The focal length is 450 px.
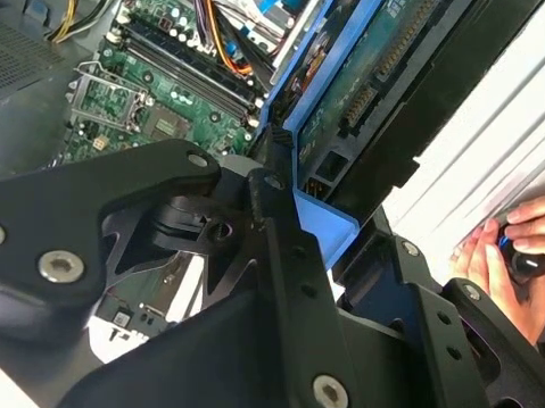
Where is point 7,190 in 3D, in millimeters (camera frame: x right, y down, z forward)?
(-42, -2, 73)

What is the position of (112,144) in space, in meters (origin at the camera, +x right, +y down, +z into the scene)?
(-0.171, -0.063, 0.487)

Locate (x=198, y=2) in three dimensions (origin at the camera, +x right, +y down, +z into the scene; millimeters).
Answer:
(-57, -157, 349)

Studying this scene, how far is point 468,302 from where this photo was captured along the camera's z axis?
0.110m

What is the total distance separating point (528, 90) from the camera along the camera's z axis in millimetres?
422

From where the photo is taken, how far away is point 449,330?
8.7cm

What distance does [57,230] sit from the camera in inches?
2.81

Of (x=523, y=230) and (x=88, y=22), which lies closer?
(x=88, y=22)

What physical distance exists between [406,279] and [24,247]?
82mm

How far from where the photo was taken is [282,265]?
83mm

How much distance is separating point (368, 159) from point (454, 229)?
434 millimetres

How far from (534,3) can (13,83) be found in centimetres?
36.4

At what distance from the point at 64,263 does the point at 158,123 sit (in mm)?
420

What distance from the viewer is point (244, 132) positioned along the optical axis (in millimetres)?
461

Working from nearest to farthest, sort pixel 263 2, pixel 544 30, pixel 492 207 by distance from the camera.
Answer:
pixel 263 2
pixel 544 30
pixel 492 207

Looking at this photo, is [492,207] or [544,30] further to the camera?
[492,207]

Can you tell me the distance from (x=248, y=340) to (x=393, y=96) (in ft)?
0.222

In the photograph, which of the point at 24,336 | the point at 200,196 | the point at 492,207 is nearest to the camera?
the point at 24,336

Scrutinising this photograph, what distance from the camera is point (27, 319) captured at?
0.203 ft

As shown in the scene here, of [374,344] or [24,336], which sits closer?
[24,336]

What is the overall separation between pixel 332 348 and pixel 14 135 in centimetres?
39.5

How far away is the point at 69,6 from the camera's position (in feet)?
1.281

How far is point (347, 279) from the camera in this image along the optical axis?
5.27 inches
